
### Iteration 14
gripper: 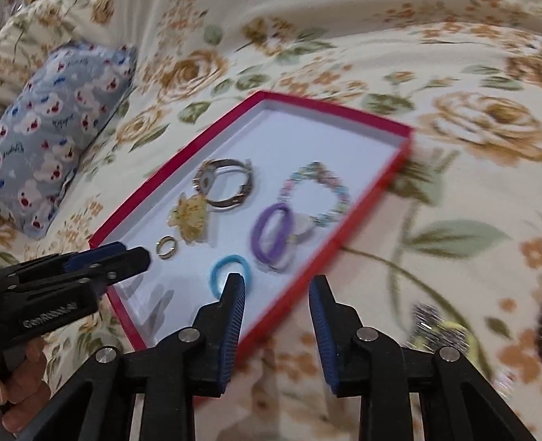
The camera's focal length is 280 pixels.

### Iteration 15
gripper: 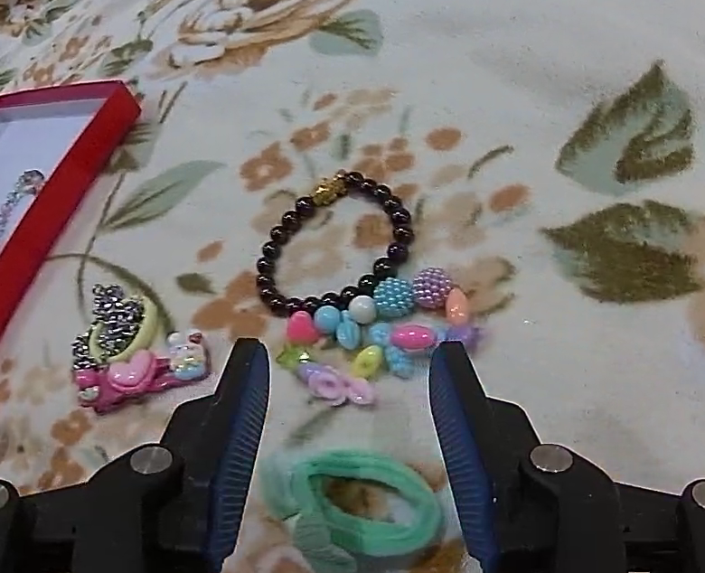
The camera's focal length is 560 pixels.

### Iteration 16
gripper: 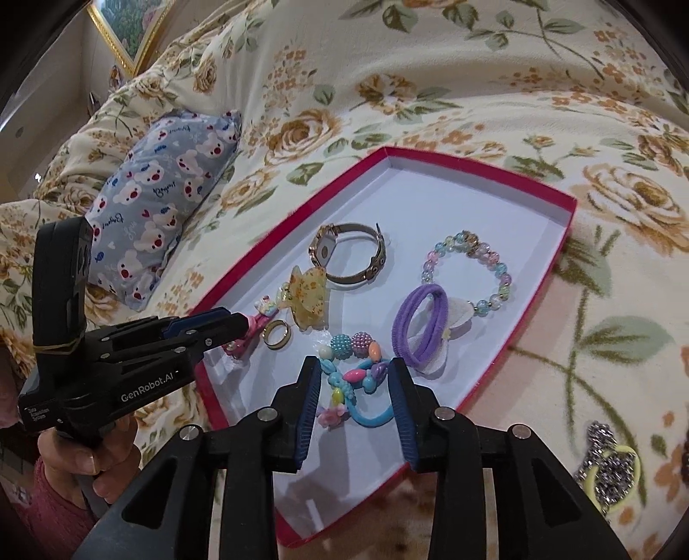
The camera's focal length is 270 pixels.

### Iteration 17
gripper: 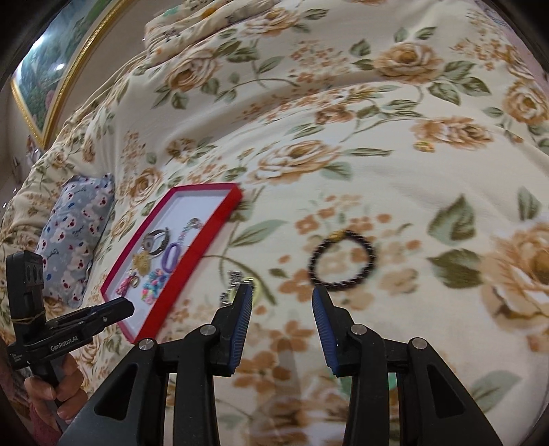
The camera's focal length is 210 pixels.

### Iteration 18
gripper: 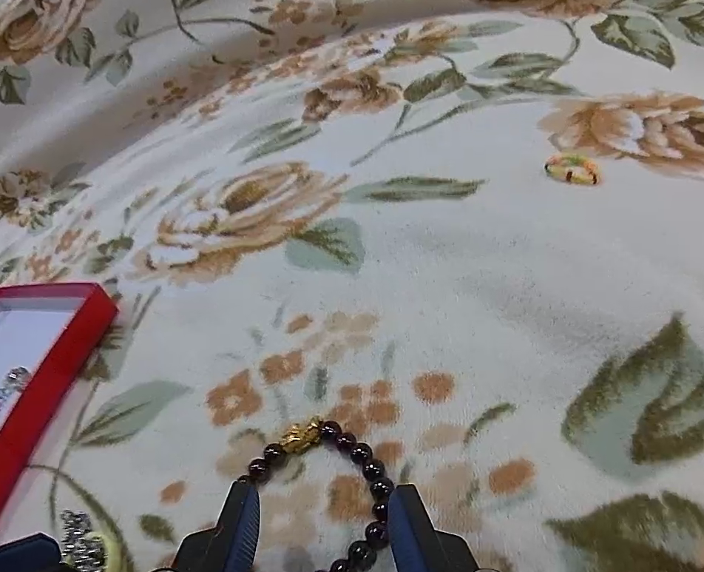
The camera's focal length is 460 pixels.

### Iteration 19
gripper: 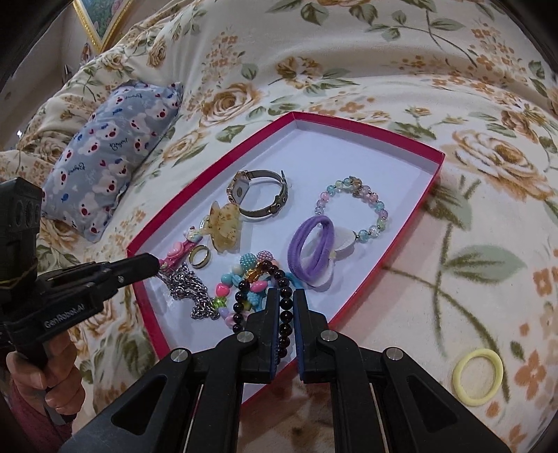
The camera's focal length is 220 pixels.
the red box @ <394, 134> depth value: 18.0 centimetres
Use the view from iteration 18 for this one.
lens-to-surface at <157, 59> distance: 43.1 centimetres
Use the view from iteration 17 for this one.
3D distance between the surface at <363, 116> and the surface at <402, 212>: 25.0 centimetres
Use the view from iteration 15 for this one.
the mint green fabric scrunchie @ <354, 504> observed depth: 14.9 centimetres
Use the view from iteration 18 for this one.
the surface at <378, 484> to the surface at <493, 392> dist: 5.0 centimetres
